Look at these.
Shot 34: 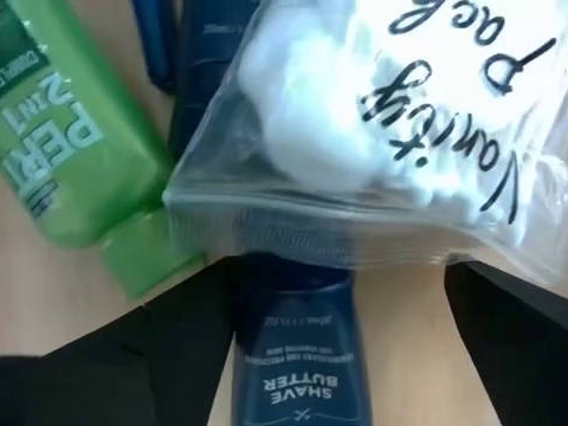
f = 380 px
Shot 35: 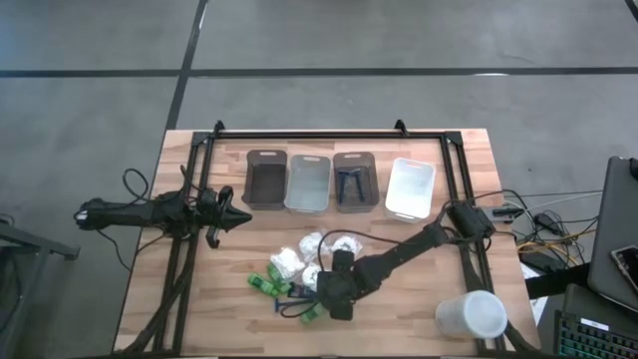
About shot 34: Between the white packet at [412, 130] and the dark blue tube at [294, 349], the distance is 5 centimetres.
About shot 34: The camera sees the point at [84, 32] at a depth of 10 centimetres.
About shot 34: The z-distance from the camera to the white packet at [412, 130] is 7 centimetres.
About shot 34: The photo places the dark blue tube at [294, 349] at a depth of 9 centimetres.
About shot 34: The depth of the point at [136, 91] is 11 centimetres.
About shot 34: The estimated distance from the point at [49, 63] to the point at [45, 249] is 5 centimetres.
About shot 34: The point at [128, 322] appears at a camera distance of 7 centimetres.
